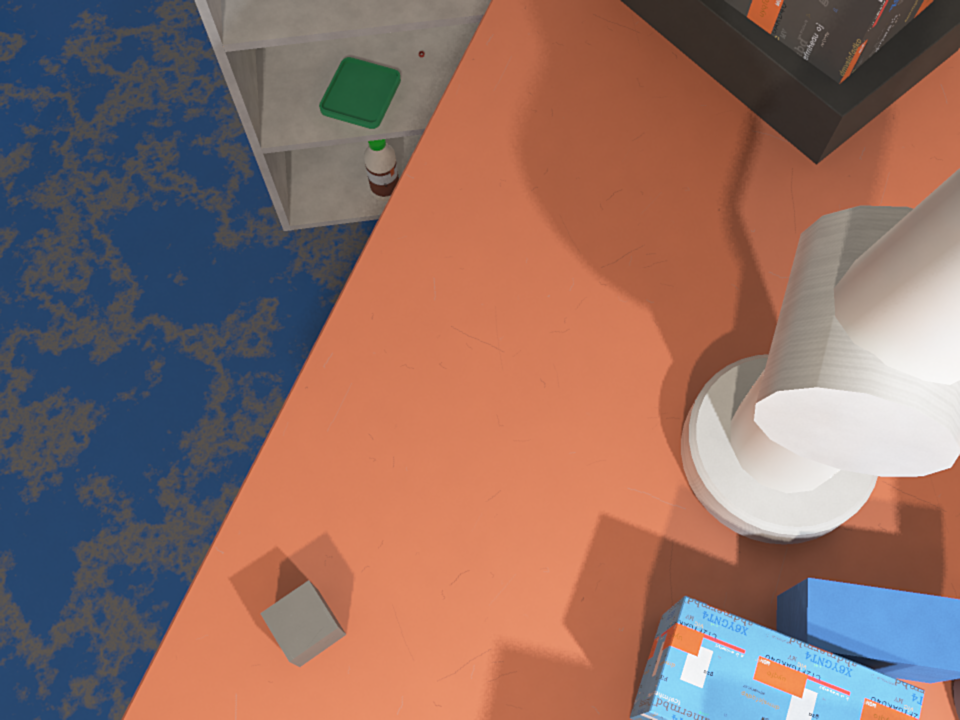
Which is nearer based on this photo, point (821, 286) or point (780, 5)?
point (821, 286)

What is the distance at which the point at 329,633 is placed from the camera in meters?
0.552

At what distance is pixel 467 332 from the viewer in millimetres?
666

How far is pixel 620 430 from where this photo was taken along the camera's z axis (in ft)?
2.087

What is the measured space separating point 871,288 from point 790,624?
246mm

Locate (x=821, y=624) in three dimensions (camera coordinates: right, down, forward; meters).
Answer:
(0.191, 0.148, 0.524)

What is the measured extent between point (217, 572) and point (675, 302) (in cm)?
36.4

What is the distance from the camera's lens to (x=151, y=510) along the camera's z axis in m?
1.521

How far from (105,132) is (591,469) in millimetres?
1527

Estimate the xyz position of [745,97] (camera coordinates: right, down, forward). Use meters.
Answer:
(0.209, -0.206, 0.736)

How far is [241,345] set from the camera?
64.41 inches

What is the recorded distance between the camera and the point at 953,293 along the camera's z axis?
1.163 ft

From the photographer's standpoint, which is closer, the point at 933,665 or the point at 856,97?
the point at 933,665

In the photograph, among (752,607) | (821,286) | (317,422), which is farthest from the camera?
(317,422)

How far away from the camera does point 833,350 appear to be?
16.51 inches

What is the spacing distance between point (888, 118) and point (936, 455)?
400 mm

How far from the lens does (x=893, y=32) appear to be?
68.4cm
